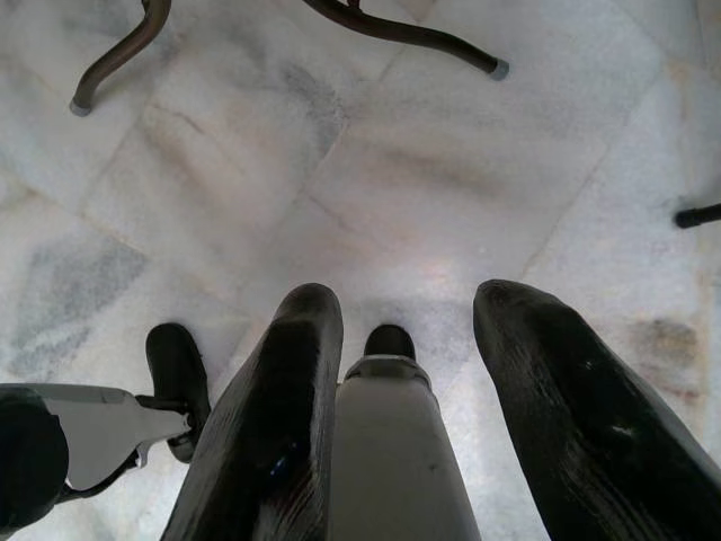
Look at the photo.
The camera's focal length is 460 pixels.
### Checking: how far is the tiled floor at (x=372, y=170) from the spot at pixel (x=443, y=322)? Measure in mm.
240 mm.

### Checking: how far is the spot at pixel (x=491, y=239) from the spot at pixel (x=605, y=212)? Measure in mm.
164 mm.

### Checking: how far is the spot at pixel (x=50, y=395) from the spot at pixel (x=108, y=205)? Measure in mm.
398 mm.

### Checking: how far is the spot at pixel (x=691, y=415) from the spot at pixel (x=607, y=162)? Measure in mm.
362 mm.

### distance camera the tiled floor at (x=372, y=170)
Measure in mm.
661 mm.

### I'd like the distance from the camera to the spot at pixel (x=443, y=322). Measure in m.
0.639 m.

